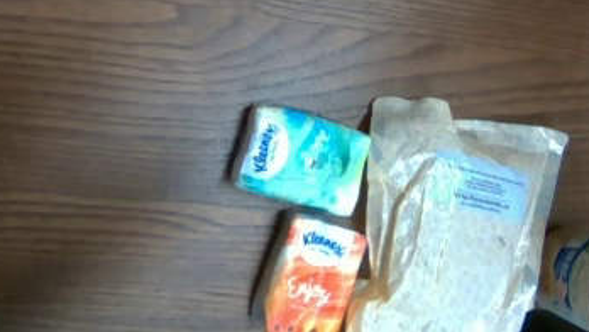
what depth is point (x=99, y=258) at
32.7 centimetres.

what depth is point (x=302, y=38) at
35.6 centimetres.

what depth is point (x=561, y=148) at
39.6 centimetres.

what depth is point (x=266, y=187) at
32.6 centimetres.

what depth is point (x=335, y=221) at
35.1 centimetres.

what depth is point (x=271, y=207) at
35.6 centimetres.

